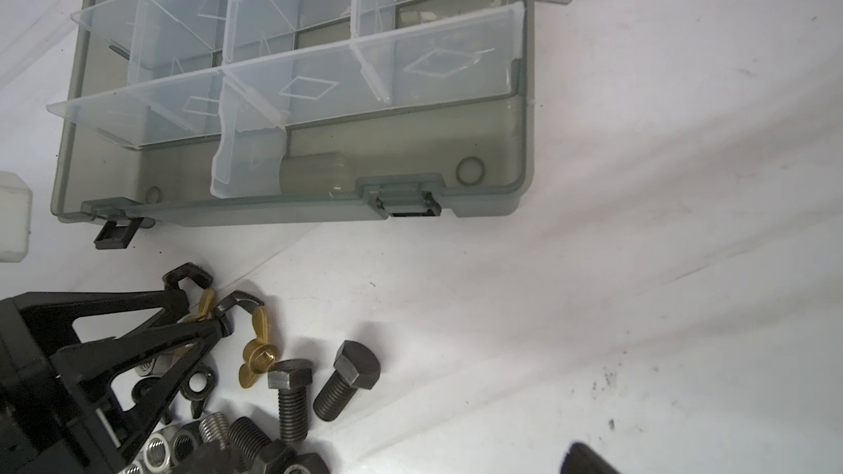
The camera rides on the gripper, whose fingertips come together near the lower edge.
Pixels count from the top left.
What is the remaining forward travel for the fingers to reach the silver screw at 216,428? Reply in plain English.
The remaining forward travel before the fingers are even with the silver screw at 216,428 is 0.086 metres.
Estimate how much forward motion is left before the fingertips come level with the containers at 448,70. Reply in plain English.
The forward distance from the fingertips along the gripper's axis to the containers at 448,70 is 0.127 metres.
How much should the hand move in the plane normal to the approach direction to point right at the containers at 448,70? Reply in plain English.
In the gripper frame, pointing the fingers straight at the containers at 448,70 calls for a shift of 0.031 metres to the right and 0.091 metres up.
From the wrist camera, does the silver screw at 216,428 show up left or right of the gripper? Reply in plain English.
To grasp the silver screw at 216,428, the jaws have to slide left.
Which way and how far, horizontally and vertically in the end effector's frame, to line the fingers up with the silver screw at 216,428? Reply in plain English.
To center the silver screw at 216,428 on the tool axis, the gripper moves 0.104 metres to the left and 0.090 metres down.
